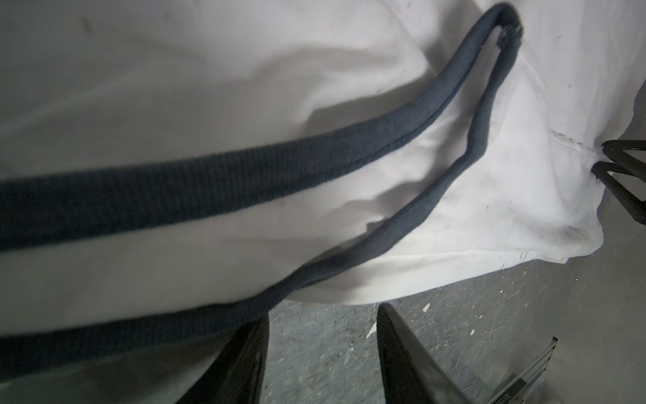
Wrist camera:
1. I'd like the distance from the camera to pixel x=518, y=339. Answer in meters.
0.320 m or so.
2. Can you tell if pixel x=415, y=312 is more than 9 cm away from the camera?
yes
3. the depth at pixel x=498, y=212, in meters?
Approximately 0.173 m.
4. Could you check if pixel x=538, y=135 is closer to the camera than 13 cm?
no
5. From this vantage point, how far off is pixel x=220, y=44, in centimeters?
It's roughly 6.5 cm from the lens.
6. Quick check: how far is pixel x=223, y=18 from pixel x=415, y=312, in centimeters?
They're about 18.3 cm apart.
